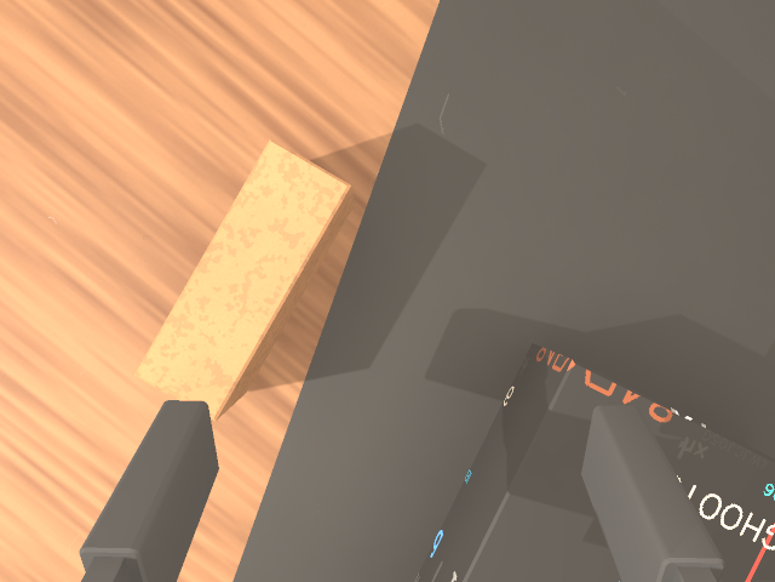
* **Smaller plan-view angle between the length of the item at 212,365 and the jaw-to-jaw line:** 60 deg
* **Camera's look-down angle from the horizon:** 88 deg
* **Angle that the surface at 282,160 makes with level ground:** 0 deg
